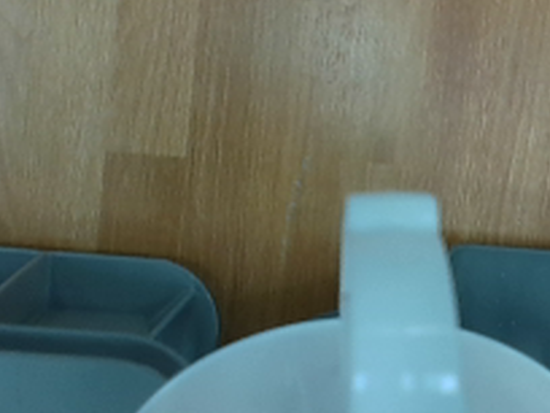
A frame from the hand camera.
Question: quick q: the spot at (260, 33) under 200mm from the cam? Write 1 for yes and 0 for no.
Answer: 0

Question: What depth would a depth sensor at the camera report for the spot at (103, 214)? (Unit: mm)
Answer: approx. 289mm

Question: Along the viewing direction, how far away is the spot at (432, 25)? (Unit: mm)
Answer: approx. 288mm

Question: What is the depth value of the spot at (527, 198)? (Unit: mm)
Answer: approx. 297mm

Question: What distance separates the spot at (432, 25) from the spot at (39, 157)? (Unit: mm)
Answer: approx. 144mm

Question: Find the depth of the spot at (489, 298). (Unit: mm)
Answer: approx. 278mm

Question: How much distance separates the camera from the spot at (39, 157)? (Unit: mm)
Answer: approx. 285mm

